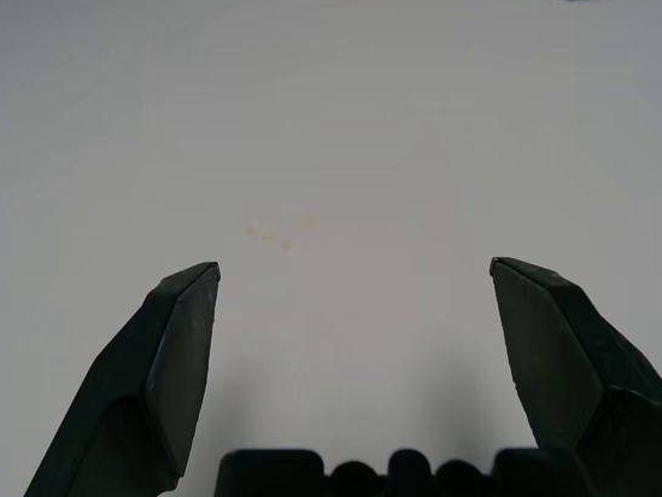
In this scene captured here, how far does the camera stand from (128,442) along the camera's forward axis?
75 mm

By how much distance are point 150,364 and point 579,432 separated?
7.5 centimetres

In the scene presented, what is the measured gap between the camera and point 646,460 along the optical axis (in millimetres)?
75

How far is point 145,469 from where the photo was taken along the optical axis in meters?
0.081

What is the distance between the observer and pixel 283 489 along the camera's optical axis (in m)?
0.063

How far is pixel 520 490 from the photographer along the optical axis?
2.42 inches

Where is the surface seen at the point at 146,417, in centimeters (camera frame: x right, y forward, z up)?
(-3.0, 7.5, -2.7)

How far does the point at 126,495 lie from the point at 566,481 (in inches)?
2.60

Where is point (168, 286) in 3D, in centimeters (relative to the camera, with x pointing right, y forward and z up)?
(-3.4, 10.0, -0.8)

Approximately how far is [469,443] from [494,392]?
0.073ft

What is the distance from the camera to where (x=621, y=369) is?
3.17 inches

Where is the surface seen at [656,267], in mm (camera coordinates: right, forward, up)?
(140, 206, -8)

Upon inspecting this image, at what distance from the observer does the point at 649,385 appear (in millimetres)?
78

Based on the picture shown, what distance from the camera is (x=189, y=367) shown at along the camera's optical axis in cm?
9.8

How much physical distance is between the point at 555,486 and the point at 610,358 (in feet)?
0.102

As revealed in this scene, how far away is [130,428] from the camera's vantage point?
7.5 centimetres
